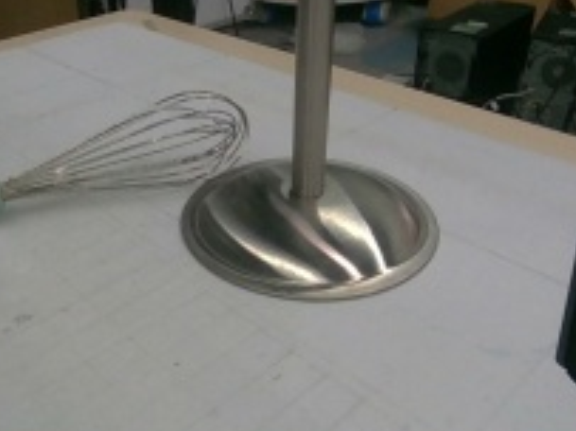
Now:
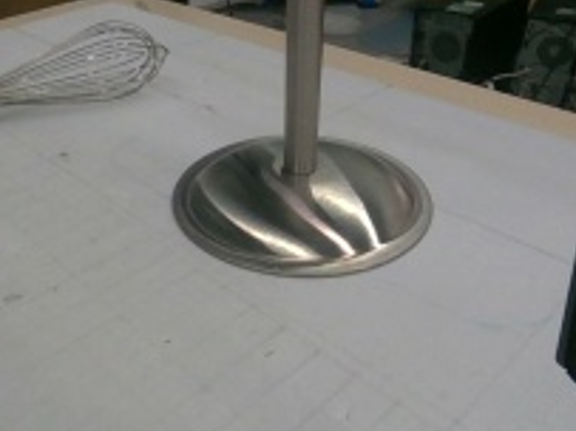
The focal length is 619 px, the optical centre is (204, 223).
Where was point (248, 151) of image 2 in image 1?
[255, 174]
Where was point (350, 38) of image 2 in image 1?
[354, 56]
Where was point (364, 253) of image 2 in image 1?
[371, 277]
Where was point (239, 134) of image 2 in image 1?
[247, 157]
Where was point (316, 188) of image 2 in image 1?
[323, 211]
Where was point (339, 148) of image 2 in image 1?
[345, 171]
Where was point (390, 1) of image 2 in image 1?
[394, 20]
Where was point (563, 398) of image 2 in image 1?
[568, 425]
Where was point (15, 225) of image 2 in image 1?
[25, 245]
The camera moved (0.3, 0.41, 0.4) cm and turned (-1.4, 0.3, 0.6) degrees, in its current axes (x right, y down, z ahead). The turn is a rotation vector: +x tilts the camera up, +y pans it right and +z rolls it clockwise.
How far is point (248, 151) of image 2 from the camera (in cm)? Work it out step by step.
Match in image 1: (255, 174)
Lens distortion: small
With the camera's turn undone = (255, 174) rotated by (1.4, -0.3, -0.6) degrees = (251, 158)
Disparity in y = 158 - 151 = 7 px, too small to triangulate
Estimated depth ≈ 40.0 cm
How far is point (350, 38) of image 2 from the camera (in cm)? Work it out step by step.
Match in image 1: (354, 56)
Lens distortion: small
With the camera's turn undone = (354, 56) rotated by (1.4, -0.3, -0.6) degrees = (350, 38)
Disparity in x = 350 - 350 = 0 px, too small to triangulate
Estimated depth ≈ 256.6 cm
